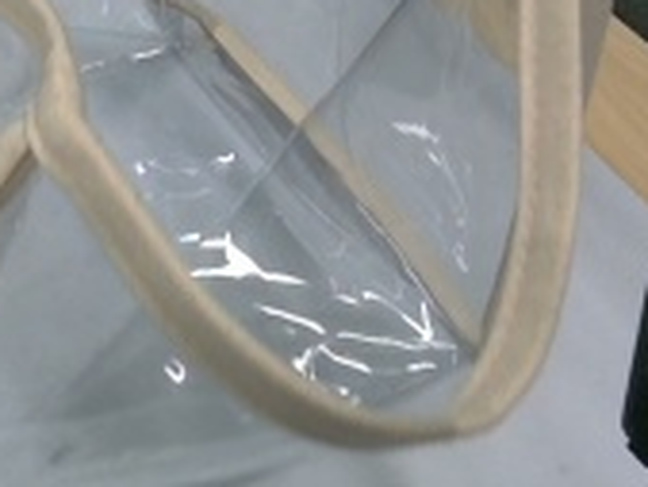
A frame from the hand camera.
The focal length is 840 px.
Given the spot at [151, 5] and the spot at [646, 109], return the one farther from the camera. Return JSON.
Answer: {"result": "spot at [646, 109]"}
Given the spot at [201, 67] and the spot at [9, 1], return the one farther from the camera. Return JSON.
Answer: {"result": "spot at [201, 67]"}
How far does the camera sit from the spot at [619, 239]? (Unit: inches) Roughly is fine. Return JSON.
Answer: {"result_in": 14}
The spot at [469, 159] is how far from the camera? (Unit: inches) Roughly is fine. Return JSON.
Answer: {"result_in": 15}
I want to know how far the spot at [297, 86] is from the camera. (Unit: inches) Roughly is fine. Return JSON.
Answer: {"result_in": 15}
